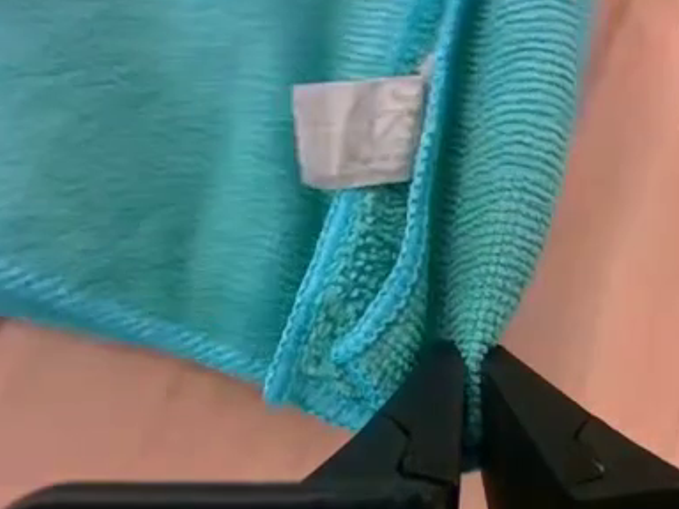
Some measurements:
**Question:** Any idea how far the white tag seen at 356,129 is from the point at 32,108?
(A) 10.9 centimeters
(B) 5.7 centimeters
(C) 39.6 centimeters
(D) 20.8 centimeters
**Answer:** B

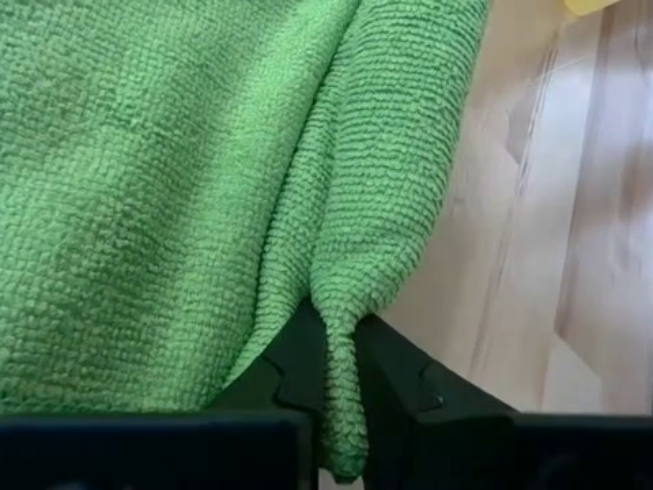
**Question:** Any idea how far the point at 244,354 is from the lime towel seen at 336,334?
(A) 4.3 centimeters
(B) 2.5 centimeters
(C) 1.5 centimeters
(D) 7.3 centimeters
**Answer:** B

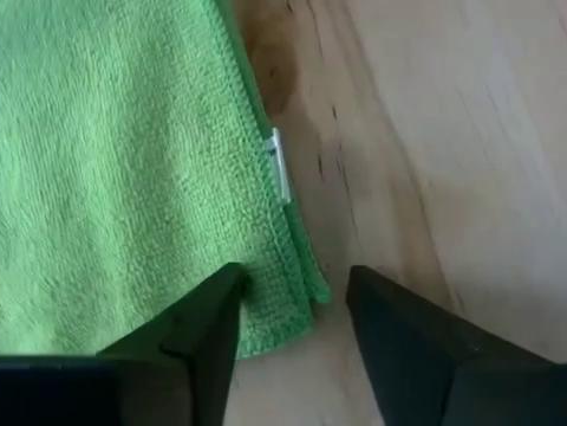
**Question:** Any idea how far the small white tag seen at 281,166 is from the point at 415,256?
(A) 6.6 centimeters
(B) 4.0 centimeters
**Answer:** B

